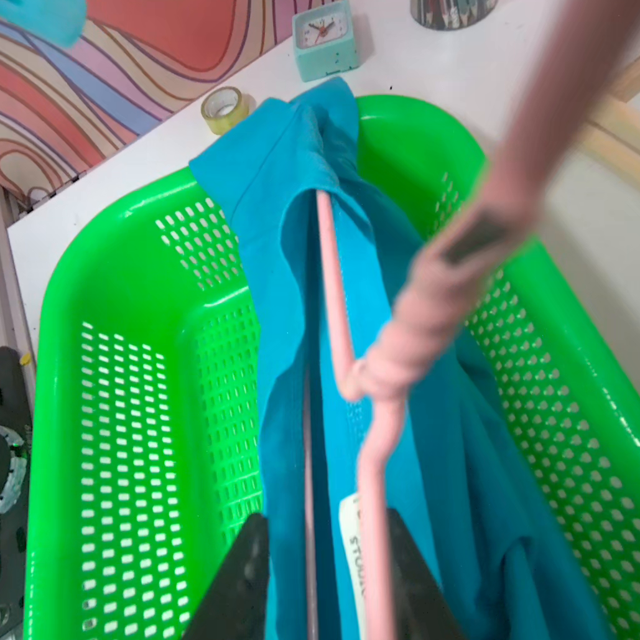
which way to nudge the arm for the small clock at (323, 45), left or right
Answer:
I'm going with left.
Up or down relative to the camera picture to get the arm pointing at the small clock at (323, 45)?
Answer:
Move the hand up.
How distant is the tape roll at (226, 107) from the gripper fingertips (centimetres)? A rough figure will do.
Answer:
41 centimeters, roughly.
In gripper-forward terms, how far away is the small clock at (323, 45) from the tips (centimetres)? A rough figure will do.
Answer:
Around 40 centimeters forward.
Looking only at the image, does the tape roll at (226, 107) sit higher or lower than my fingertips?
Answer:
The tape roll at (226, 107) is higher in the image.
